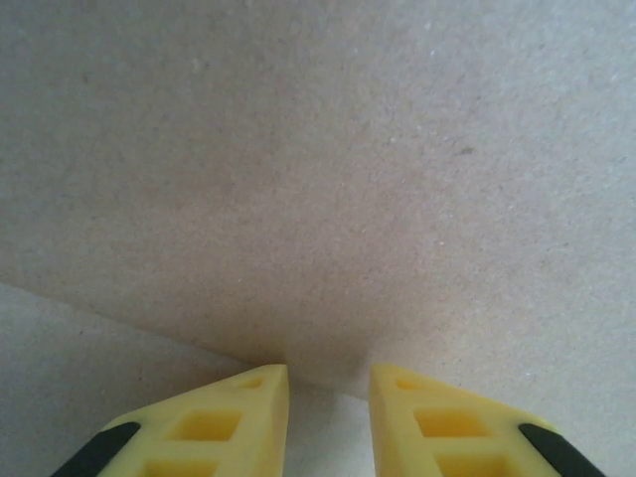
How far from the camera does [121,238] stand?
0.083m

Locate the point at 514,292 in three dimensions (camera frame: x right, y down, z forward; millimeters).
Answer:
(47, 13, 96)

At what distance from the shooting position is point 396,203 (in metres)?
0.085

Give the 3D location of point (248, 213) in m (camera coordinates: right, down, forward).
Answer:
(-0.016, -0.006, 0.083)

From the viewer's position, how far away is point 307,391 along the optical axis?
0.100 meters

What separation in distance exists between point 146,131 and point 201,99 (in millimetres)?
13

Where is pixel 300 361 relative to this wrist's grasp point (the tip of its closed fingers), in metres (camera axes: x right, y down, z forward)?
(-0.007, -0.005, 0.004)

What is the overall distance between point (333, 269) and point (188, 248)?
3.2cm

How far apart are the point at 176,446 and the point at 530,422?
56 mm

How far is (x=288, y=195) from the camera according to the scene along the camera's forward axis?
0.271 ft

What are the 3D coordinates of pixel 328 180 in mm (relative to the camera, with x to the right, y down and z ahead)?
(1, -12, 82)

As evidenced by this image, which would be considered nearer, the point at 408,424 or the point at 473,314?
the point at 408,424

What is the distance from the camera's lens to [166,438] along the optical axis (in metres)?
0.060

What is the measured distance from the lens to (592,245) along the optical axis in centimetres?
9.4

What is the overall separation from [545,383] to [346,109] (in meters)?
0.091

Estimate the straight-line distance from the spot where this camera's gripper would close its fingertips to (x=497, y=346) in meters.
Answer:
0.045

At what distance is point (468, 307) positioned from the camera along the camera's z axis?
9.6 cm

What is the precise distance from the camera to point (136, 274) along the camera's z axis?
86 mm

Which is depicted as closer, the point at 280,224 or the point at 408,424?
the point at 408,424

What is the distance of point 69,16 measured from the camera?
0.068m

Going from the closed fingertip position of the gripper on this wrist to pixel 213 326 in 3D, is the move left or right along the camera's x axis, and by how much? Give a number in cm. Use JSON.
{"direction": "left", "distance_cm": 2.7}

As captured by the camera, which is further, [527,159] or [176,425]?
[527,159]

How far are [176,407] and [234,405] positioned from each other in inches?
0.40
